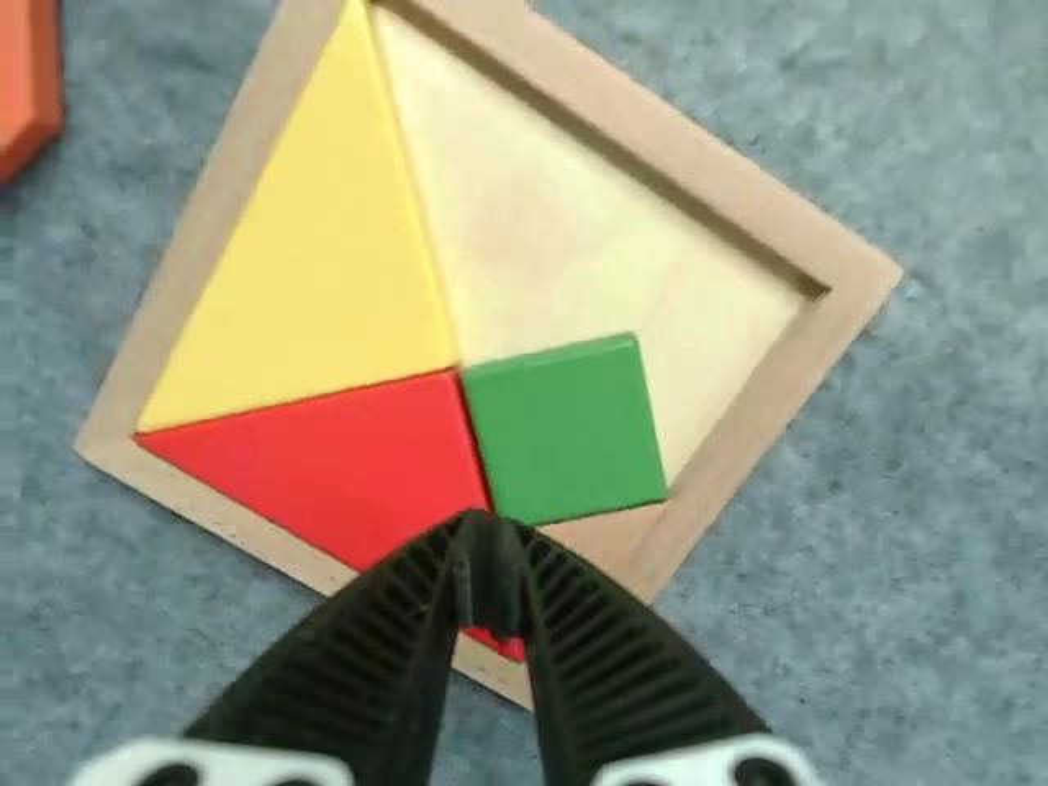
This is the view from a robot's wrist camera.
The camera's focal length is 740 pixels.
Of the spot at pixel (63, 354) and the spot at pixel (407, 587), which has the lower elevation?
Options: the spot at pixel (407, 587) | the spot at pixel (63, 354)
the spot at pixel (63, 354)
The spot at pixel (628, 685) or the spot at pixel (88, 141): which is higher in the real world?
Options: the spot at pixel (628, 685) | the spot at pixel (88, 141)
the spot at pixel (628, 685)
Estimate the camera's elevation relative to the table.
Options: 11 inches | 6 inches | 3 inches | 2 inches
6 inches
